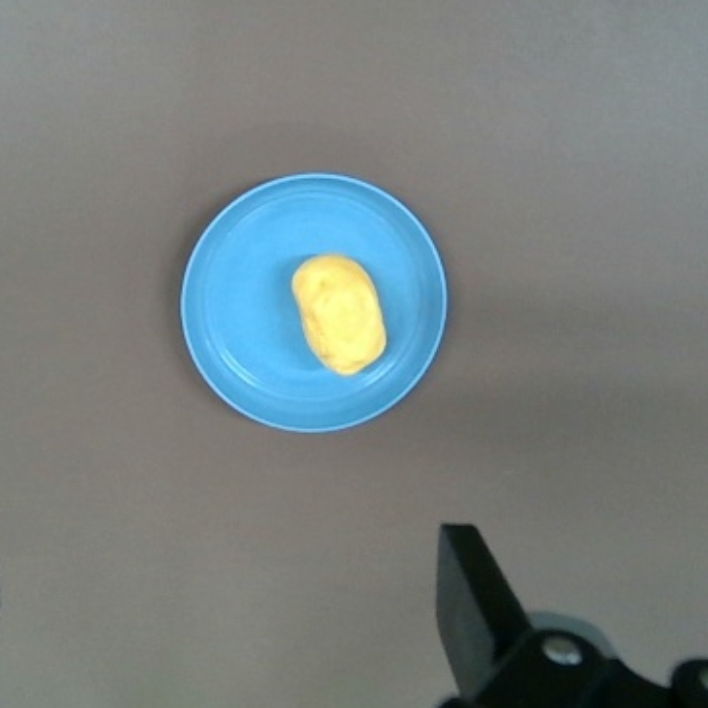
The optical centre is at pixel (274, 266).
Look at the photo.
### vector from the fingertips to the potato, camera axes (x forward, y right, z up), in cm?
(37.2, 5.5, 4.1)

